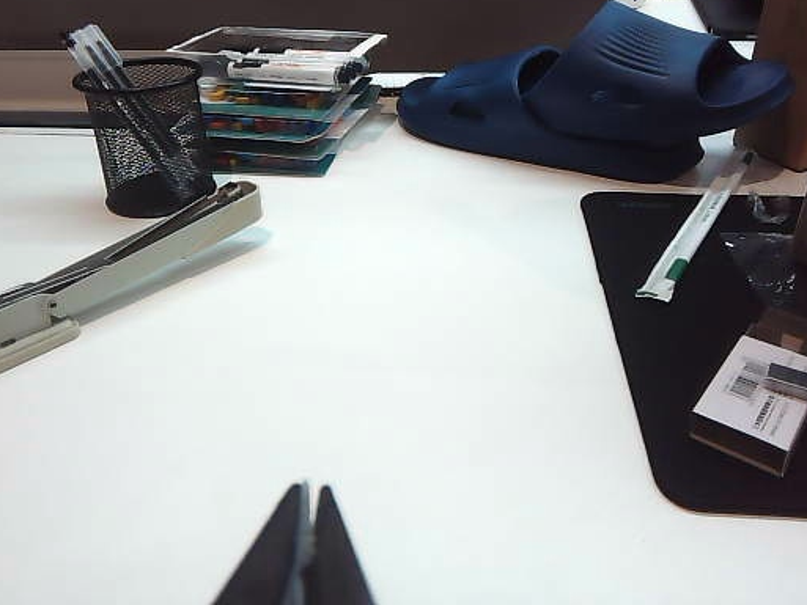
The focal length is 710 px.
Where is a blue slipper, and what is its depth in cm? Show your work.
Position in the image: (604, 93)
Endpoints: (642, 142), (681, 31)
Span in the image = √((681 - 642)² + (142 - 31)²) = 118 px
Physical span ≈ 9.1 cm
Depth = focal length × physical span / span in the image = 710 × 9.1 / 118 = 54.8 cm
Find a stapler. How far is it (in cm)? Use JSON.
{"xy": [55, 299], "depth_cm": 39.5}
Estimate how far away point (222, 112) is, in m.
0.615
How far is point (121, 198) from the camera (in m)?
0.539
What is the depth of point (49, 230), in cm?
52.2
